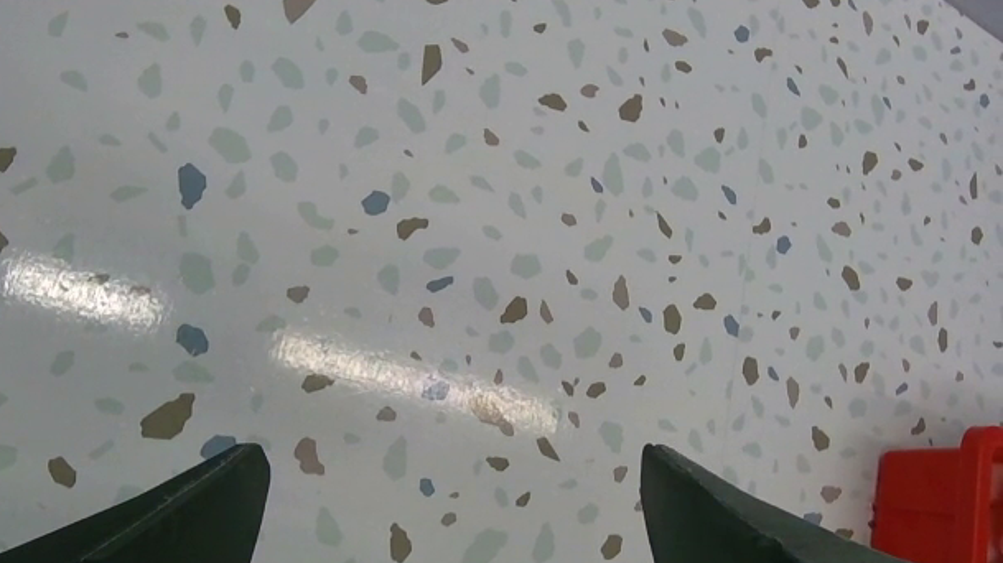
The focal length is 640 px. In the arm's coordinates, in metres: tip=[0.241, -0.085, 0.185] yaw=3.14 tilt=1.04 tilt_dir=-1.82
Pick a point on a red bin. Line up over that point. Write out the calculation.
Red bin: at (939, 511)
Where the gripper would land: (323, 452)
Gap right in the picture ≈ 0.388 m
Gap up in the picture ≈ -0.038 m
Picture right, in the arm's axes = (cos(yaw), sin(yaw)) = (cos(3.14), sin(3.14)) = (-1.000, 0.002)
Picture up, in the arm's axes = (-sin(yaw), cos(yaw)) = (-0.002, -1.000)
Move = gap right × picture right + gap up × picture up = 0.388 × (-1.000, 0.002) + (-0.038) × (-0.002, -1.000) = (-0.388, 0.039) m
Target = tip + move = (0.241, -0.085) + (-0.388, 0.039) = (-0.147, -0.046) m
Length of the move = √((-0.388)² + 0.039²) = 0.390 m
Lined up before the move (within 0.02 m)? 0.390 ≥ 0.02, so no
